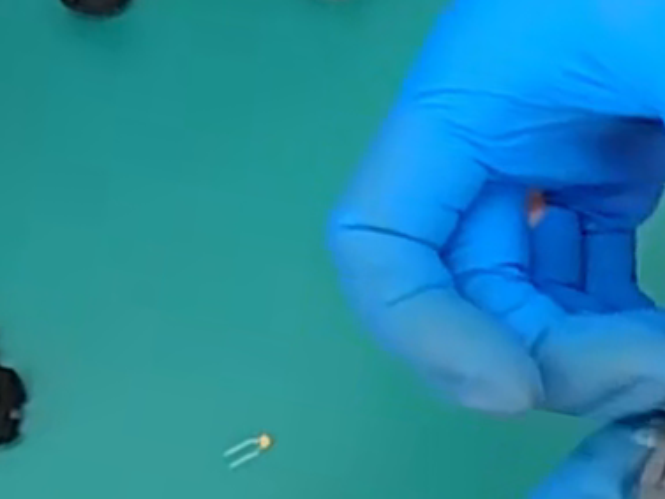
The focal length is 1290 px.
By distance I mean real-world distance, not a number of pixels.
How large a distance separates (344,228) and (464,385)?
3.4 centimetres

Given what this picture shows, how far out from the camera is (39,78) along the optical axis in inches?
22.01

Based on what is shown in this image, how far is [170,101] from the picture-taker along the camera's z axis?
1.837 feet

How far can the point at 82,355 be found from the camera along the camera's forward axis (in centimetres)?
52.7

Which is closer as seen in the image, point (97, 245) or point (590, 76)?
point (590, 76)

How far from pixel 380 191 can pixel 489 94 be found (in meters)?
0.02

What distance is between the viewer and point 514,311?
220mm

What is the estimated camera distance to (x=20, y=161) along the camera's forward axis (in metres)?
0.55

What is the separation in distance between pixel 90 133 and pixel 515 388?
1.249 ft

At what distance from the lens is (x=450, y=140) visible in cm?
21.6

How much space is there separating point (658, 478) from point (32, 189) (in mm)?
393

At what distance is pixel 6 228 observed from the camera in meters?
0.54

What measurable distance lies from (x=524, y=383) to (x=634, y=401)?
1.9cm

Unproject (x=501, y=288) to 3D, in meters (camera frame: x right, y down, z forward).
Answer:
(0.029, 0.007, 0.225)

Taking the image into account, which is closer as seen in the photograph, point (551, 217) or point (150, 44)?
point (551, 217)

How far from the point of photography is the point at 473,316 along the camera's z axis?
21.4 centimetres

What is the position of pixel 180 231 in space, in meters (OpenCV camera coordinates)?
(-0.065, -0.007, 0.548)

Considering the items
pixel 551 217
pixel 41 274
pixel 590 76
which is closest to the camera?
pixel 590 76

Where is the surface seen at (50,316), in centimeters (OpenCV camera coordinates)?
(-11.7, 2.8, 53.0)

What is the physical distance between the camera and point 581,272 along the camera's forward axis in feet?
0.80

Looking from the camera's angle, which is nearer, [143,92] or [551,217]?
[551,217]

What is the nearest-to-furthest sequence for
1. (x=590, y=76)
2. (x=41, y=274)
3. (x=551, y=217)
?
(x=590, y=76)
(x=551, y=217)
(x=41, y=274)

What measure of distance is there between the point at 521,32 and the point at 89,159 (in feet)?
1.20
